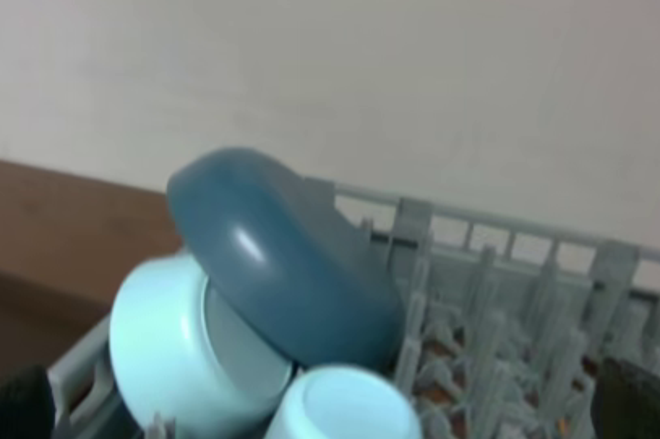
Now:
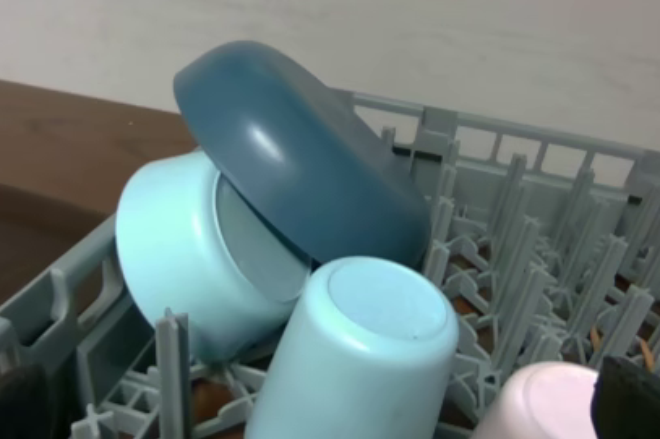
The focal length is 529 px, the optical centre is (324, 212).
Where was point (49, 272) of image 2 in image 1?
[47, 379]
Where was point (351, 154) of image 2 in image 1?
[329, 258]
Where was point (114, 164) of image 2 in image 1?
[105, 247]
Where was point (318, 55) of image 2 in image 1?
[303, 143]
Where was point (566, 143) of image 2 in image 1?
[534, 232]
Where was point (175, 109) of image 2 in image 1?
[164, 190]
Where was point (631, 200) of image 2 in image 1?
[596, 285]
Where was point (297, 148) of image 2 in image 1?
[280, 252]
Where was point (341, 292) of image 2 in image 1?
[316, 405]
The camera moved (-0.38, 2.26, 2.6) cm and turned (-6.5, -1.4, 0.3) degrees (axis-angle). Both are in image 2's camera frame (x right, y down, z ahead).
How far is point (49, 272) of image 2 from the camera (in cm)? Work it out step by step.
In image 1: (47, 379)
Lens distortion: small
Corrected for the turn = (47, 379) rotated by (6.5, 1.4, -0.3) degrees = (72, 315)
Disparity in y = 315 − 272 = 43 px
Pixels from centre = 315 − 212 = 103 px
Depth = (focal length × move down − pixels from centre × move ahead) / disparity = (529 × 2.26 − 103 × 2.6) / 43 = (1195.54 − 267.8) / 43 = 927.74 / 43 = 21.6 cm
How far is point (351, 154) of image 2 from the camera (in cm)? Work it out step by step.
In image 1: (329, 258)
Lens distortion: small
Corrected for the turn = (329, 258) rotated by (6.5, 1.4, -0.3) degrees = (342, 198)
Disparity in y = 198 − 154 = 44 px
Pixels from centre = 198 − 212 = -14 px
Depth = (focal length × move down − pixels from centre × move ahead) / disparity = (529 × 2.26 − (-14) × 2.6) / 44 = (1195.54 − (-36.4)) / 44 = 1231.94 / 44 = 28.0 cm
